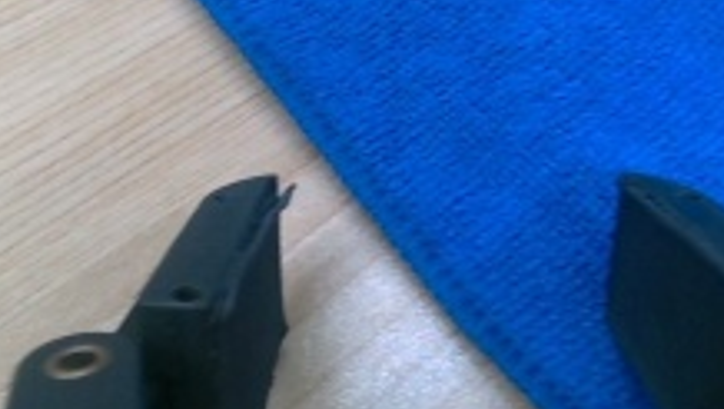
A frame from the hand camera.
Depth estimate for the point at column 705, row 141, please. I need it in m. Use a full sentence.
The distance between the lens and the point at column 705, row 141 is 0.103 m.
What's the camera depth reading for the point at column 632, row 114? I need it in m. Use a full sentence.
Seen from the camera, the point at column 632, row 114 lies at a depth of 0.105 m.
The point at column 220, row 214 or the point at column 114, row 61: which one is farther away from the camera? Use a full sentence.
Looking at the point at column 220, row 214 and the point at column 114, row 61, the one further back is the point at column 114, row 61.
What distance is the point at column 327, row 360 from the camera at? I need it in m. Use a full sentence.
The estimated depth of the point at column 327, row 360 from the camera is 0.111 m.
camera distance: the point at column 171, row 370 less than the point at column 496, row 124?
Yes.
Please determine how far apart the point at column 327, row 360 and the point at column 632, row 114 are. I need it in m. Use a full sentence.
Between the point at column 327, row 360 and the point at column 632, row 114, the distance is 0.059 m.
